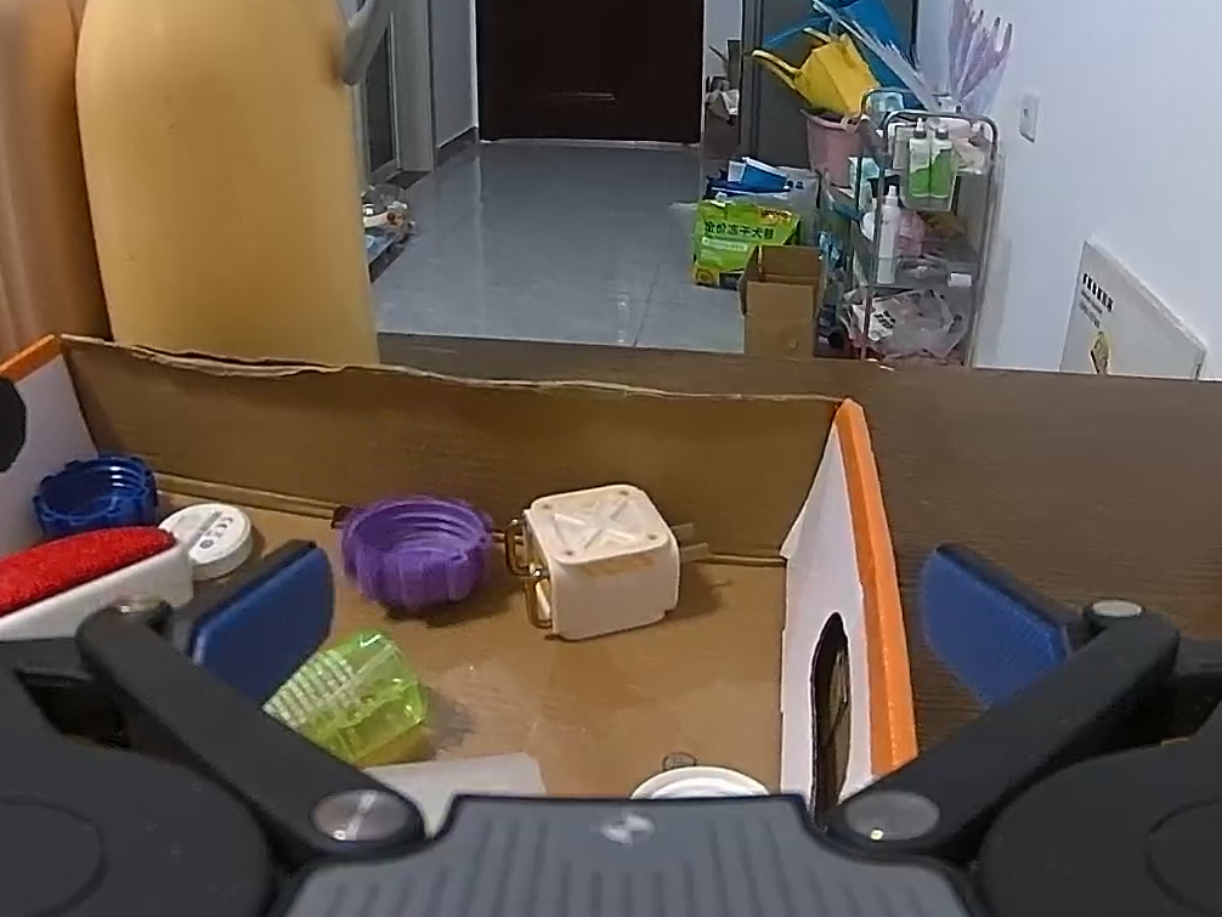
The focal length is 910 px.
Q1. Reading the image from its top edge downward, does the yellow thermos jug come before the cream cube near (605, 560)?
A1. yes

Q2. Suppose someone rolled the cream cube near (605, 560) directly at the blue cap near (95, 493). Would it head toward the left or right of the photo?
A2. left

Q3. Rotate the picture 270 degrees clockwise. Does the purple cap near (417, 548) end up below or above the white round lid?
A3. above

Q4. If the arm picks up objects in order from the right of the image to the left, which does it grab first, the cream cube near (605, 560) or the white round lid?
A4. the cream cube

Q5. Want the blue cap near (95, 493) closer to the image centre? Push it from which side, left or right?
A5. left

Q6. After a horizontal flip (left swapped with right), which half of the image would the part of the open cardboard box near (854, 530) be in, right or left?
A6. left

